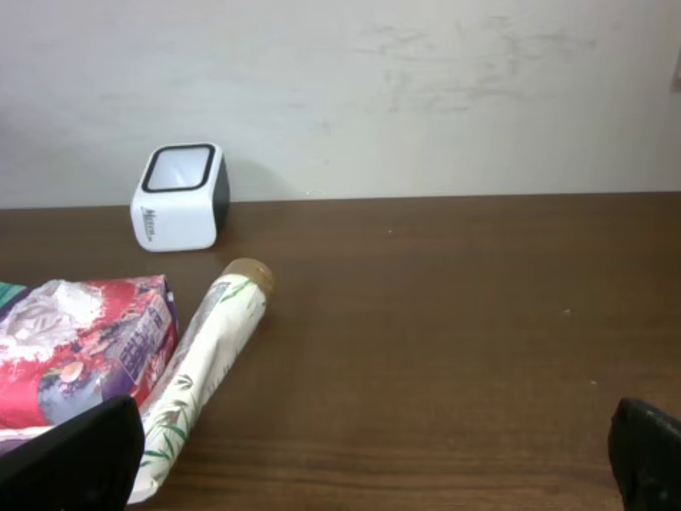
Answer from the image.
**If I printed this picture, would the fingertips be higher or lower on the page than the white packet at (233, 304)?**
Lower.

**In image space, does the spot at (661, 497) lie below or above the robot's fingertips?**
Below.

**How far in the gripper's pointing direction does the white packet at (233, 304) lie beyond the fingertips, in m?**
0.228 metres.

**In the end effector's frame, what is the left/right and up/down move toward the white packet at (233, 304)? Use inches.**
Left: 4.1 inches and down: 4.3 inches.

